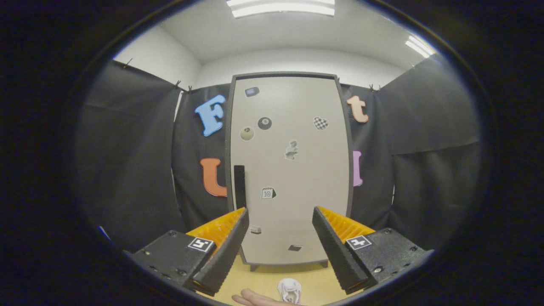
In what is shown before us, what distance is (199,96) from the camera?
99.1 centimetres

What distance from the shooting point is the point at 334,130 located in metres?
0.39

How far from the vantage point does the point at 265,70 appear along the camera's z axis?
1347mm

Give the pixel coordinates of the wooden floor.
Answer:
(268,280)

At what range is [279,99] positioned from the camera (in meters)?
0.40

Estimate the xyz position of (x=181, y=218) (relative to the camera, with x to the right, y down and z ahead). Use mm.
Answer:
(-807, 585, 883)

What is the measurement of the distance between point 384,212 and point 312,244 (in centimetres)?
98.7

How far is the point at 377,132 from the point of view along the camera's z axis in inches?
36.62

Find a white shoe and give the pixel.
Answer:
(290, 290)

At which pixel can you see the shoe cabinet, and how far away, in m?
(293,169), 0.384 m

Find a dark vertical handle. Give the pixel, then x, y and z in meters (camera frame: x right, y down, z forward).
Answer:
[239, 185], at (-0.100, 0.087, 0.369)

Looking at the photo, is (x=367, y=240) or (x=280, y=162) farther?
(x=280, y=162)

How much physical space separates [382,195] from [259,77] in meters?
1.27

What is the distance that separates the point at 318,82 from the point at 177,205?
1336mm

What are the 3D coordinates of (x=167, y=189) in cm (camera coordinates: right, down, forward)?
(-88.1, 28.7, 85.3)

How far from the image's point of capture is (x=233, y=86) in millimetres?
403

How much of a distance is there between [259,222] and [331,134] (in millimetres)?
373

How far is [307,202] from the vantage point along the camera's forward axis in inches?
14.92

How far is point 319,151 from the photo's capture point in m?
0.39

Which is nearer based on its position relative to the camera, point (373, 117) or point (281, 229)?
point (281, 229)
